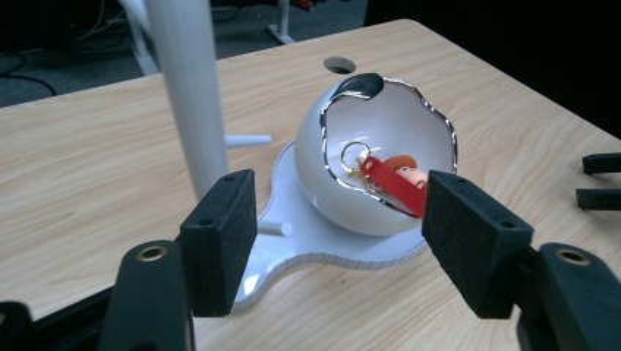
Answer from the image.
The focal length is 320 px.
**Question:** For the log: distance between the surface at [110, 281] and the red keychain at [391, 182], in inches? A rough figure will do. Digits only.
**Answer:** 9

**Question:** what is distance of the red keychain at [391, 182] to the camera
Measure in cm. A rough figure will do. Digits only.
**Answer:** 25

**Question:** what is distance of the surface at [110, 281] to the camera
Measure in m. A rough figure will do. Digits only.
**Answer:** 0.24

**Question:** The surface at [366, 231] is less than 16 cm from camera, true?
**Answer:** No.

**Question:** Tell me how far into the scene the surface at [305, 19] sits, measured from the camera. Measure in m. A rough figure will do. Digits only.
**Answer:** 2.03

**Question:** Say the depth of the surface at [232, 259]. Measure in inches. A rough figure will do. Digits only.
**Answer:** 3

